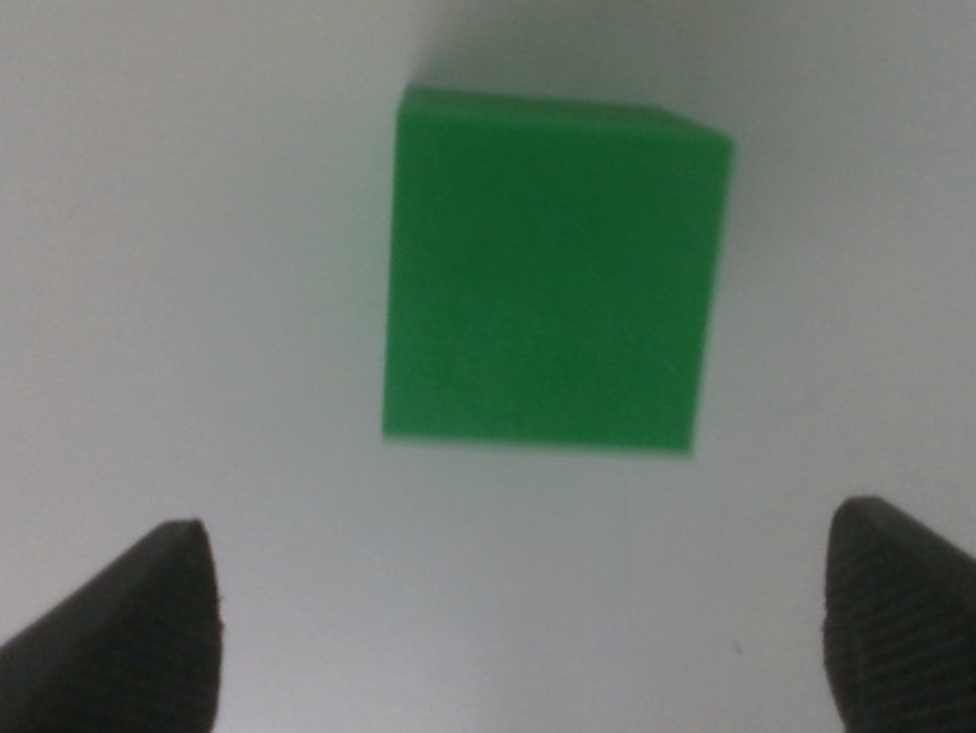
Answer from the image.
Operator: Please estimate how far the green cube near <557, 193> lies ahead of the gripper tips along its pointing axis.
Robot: Roughly 4.0 centimeters
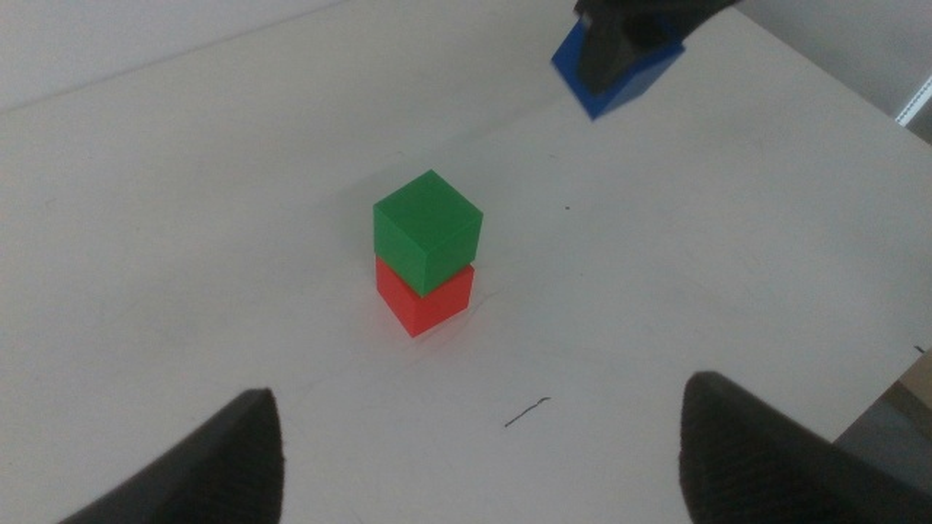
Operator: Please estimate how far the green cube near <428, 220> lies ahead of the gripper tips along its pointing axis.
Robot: Roughly 29.3 centimeters
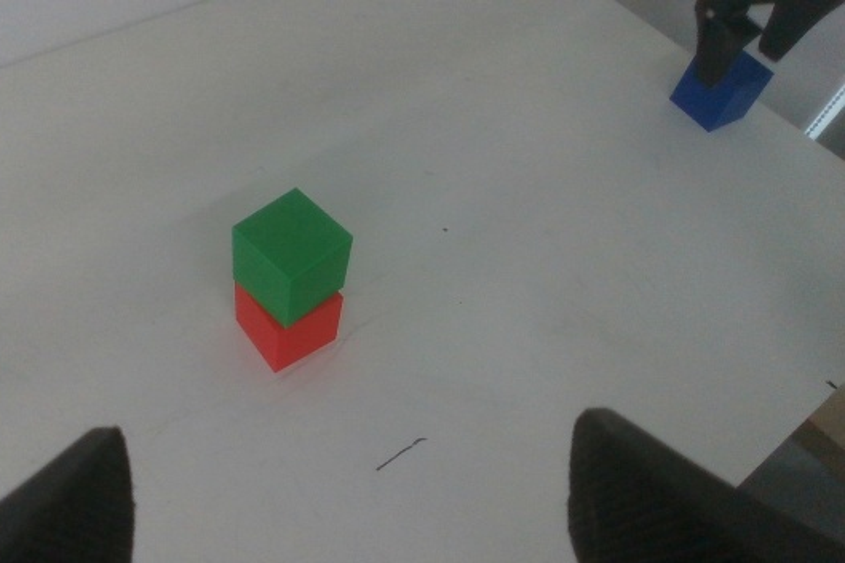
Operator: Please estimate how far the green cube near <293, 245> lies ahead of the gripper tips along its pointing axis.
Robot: Roughly 29.3 centimeters
